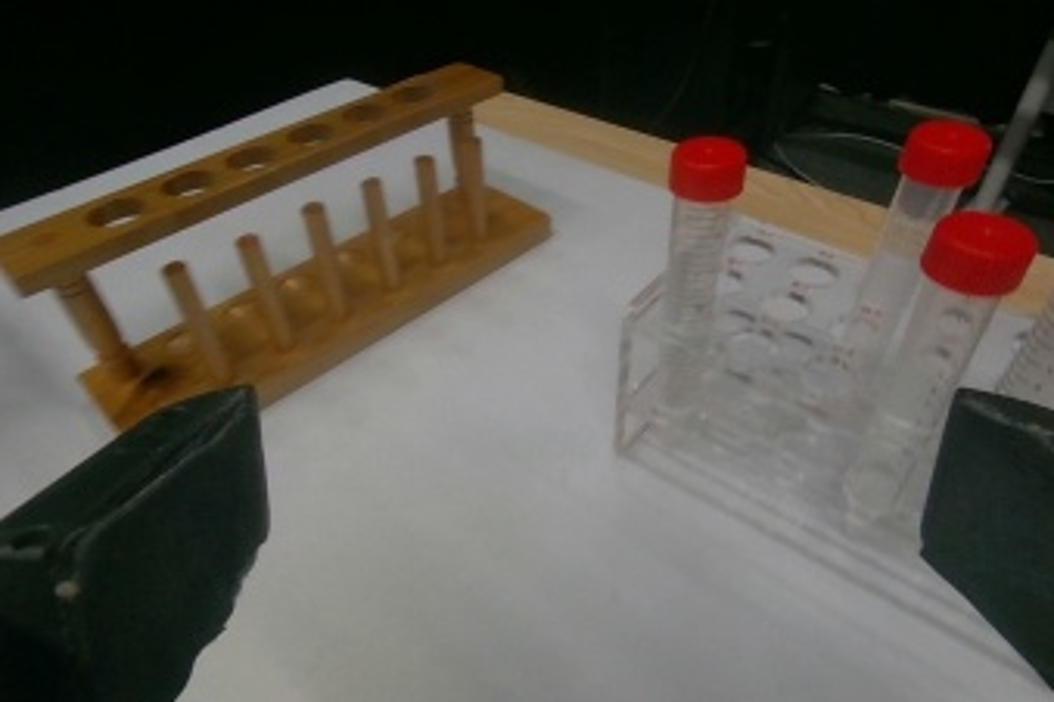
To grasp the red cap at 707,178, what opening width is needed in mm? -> About 19 millimetres, judging by the image.
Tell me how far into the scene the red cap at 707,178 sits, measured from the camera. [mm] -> The camera is 184 millimetres from the red cap at 707,178.
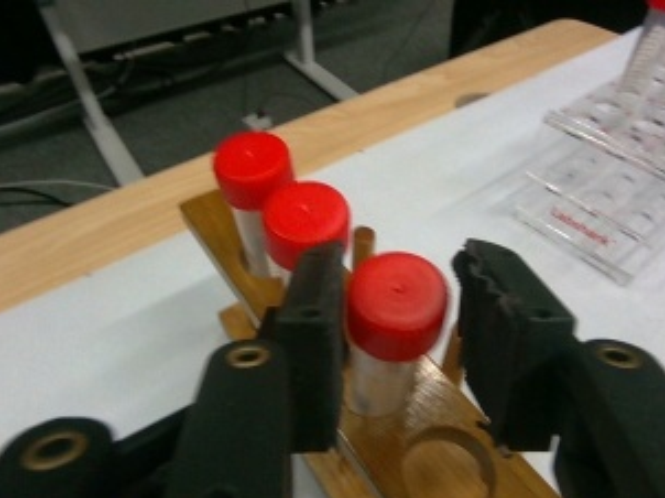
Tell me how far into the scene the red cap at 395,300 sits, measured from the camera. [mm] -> The camera is 83 millimetres from the red cap at 395,300.
